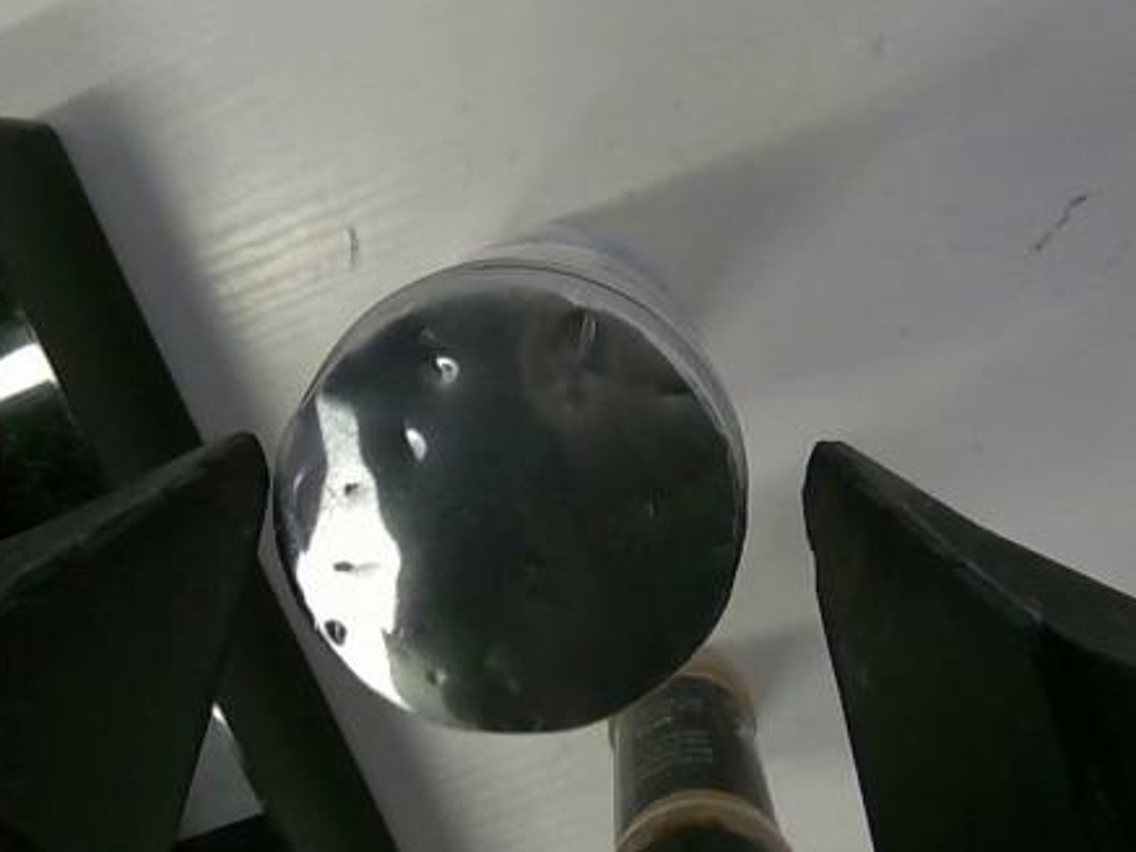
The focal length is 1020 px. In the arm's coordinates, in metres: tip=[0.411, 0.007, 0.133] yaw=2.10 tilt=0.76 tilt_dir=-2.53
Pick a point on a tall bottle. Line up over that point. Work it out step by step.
Tall bottle: pixel (516, 484)
Where the gripper would land: (530, 463)
Error right in the image ≈ 0.002 m
Error up in the image ≈ 0.006 m (measured in the arm's xy plane; from this camera angle, the point appears below the landing spot)
Image right, in the arm's axes = (cos(yaw), sin(yaw)) = (cos(2.10), sin(2.10)) = (-0.505, 0.863)
Image up, in the arm's axes = (-sin(yaw), cos(yaw)) = (-0.863, -0.505)
Move = error right × image right + error up × image up = 0.002 × (-0.505, 0.863) + 0.006 × (-0.863, -0.505) = (-0.006, -0.001) m
Goal = tip + move = (0.411, 0.007) + (-0.006, -0.001) = (0.405, 0.006) m
Length of the move = √((-0.006)² + (-0.001)²) = 0.006 m
Lined up before moving (within 0.02 m)? 0.006 < 0.02, so yes
